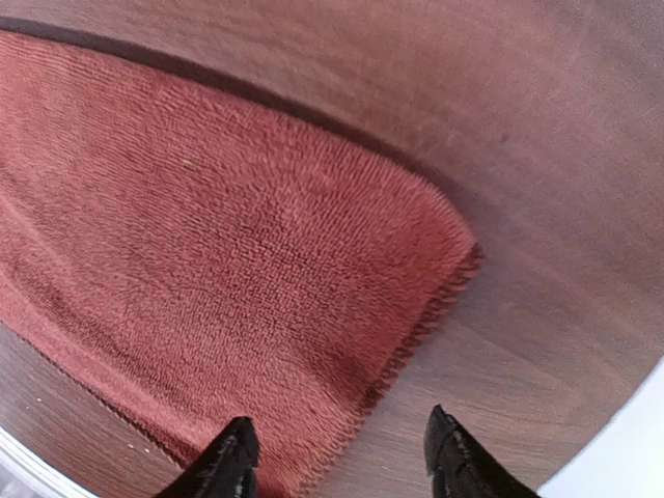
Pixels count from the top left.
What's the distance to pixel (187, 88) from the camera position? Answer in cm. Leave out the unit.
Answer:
9.0
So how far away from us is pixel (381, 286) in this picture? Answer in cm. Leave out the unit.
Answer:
10.5
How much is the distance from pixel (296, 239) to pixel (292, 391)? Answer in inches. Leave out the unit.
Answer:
2.3
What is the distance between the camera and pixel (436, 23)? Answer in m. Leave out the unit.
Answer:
0.079
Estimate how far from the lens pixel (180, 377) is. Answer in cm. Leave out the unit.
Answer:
12.5
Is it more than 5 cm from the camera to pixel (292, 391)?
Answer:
Yep.
